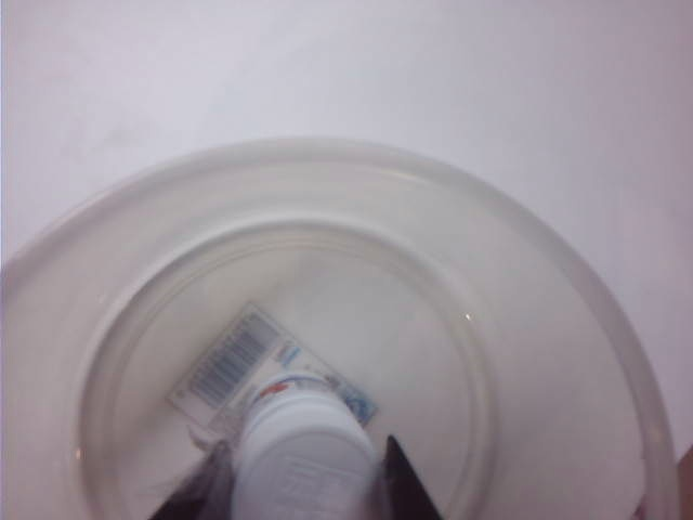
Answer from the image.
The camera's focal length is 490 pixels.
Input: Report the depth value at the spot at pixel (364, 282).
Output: Around 17.1cm.
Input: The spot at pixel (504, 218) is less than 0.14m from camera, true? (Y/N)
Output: N
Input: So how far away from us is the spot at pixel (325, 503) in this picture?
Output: Roughly 10.0cm from the viewpoint.
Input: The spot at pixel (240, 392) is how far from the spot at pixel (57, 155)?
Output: roughly 9.4cm
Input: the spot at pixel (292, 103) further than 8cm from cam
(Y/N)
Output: Y
